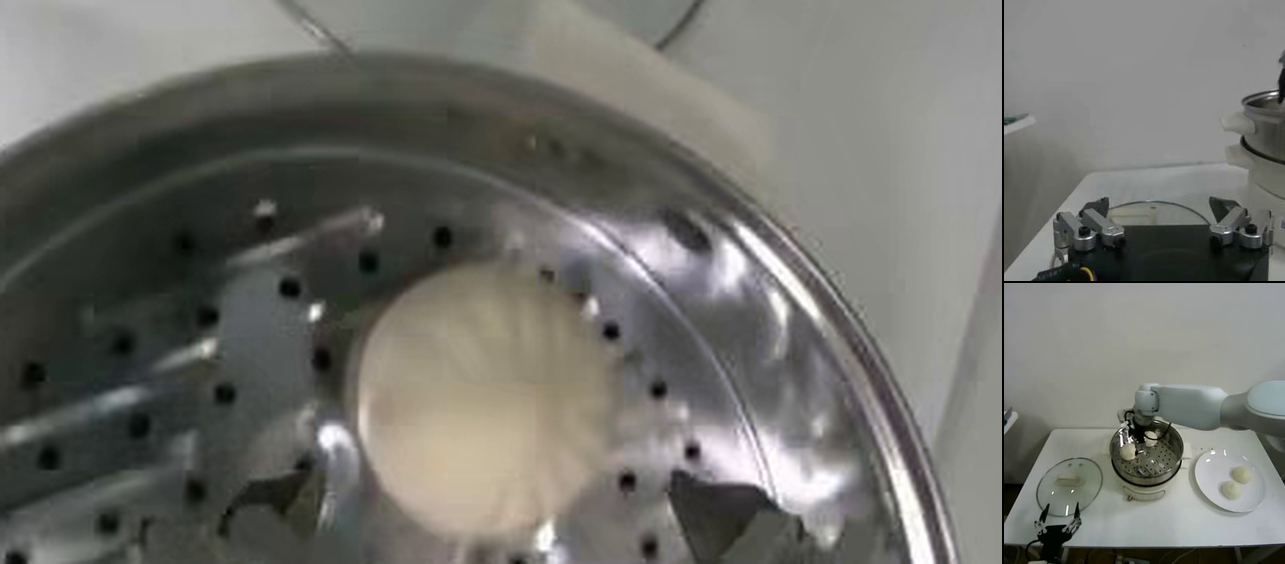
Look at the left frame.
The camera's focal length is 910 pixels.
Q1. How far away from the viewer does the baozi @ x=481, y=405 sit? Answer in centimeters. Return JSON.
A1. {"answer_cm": 23.5}

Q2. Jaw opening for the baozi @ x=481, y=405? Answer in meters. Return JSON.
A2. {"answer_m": 0.074}

